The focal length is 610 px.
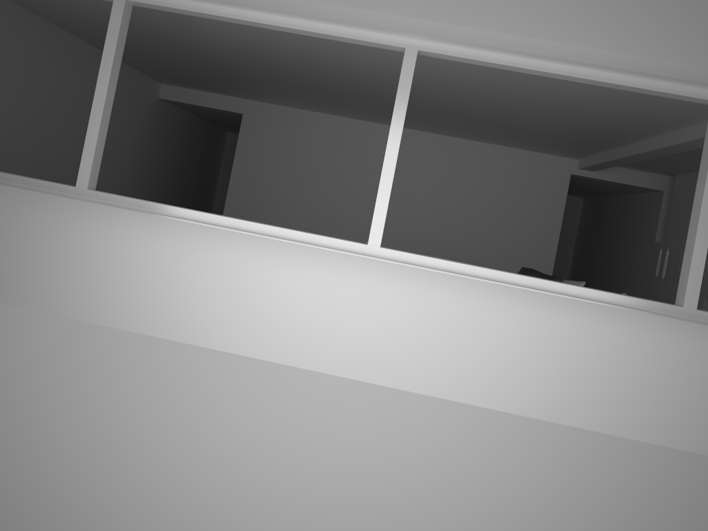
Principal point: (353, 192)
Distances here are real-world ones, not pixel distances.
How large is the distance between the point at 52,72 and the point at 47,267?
3429 millimetres

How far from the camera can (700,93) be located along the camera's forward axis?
3.72 meters

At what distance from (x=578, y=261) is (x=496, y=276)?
385 inches

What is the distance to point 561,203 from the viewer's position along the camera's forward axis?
367 inches

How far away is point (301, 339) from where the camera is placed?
13.7ft

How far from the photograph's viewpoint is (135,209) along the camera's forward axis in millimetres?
3836

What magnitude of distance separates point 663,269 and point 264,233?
6.27m

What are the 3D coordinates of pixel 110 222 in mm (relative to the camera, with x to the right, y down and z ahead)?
(-1716, 210, 4286)

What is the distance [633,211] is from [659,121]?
4902 mm

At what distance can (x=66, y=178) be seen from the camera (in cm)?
757

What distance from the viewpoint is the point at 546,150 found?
29.6ft

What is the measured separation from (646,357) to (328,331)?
2.10m

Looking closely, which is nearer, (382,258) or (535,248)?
(382,258)

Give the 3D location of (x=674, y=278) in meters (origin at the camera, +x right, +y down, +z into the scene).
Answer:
(4.40, 1.19, 8.36)

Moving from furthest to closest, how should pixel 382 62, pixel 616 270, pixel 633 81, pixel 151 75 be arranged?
pixel 616 270 > pixel 151 75 > pixel 382 62 > pixel 633 81

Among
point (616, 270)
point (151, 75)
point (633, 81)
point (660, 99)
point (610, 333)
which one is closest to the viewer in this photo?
point (633, 81)

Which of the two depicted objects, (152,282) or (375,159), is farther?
(375,159)

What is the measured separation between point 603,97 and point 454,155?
4201 millimetres

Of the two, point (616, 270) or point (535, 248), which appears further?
point (616, 270)

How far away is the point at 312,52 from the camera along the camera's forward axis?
5.75 meters

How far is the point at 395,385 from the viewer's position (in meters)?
4.11

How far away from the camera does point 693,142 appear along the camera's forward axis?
5.76 meters

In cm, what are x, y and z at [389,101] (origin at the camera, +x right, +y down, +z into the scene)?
(44, -112, 753)
